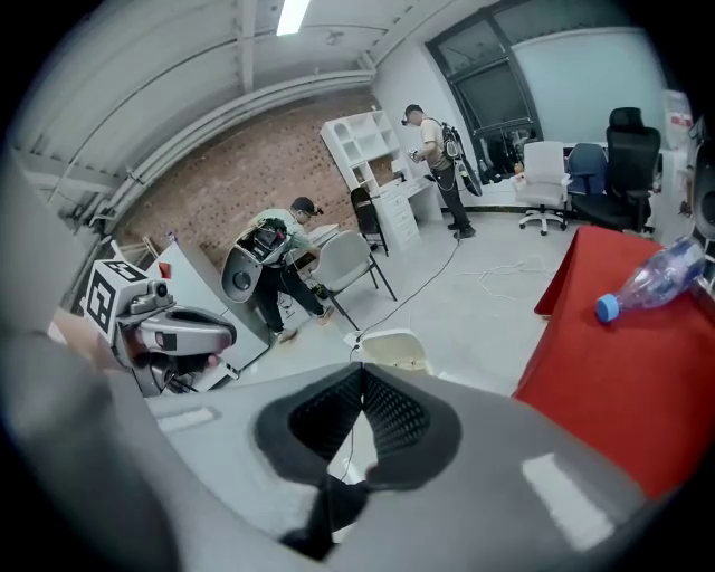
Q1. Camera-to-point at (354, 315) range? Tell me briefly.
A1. Roughly 1.57 m.

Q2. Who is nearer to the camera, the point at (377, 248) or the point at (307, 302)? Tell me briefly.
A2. Going with the point at (307, 302).

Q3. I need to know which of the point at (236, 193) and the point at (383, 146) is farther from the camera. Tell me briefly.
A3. The point at (383, 146) is deeper.

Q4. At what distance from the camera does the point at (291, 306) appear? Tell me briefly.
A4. Somewhere near 1.79 m.

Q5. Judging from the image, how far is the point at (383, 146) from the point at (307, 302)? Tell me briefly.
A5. Roughly 2.31 m.

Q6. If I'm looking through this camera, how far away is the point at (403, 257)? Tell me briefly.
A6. 2.02 m or so.

